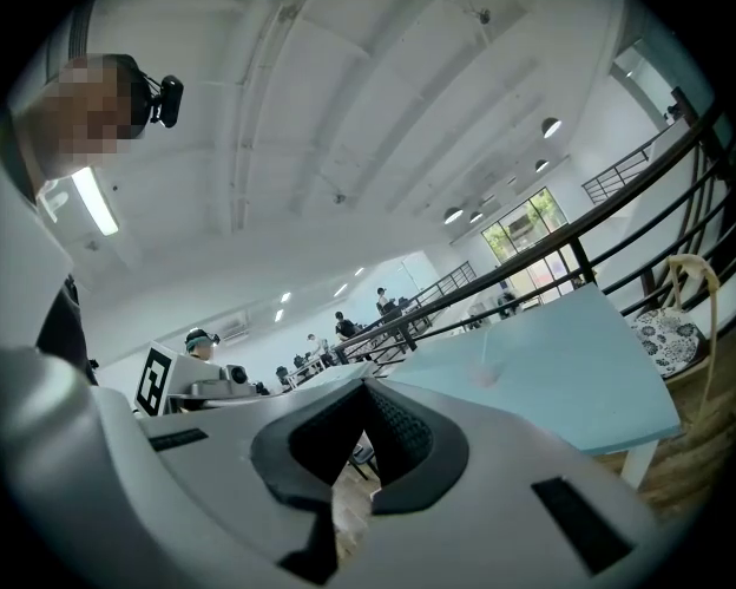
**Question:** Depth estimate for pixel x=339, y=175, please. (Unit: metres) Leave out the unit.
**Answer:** 3.232

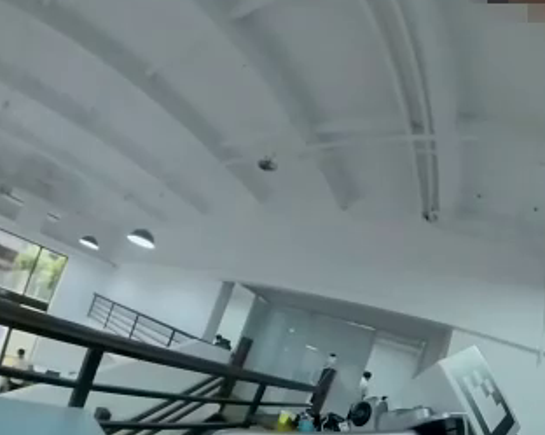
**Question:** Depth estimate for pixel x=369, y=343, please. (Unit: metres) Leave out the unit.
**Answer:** 4.643

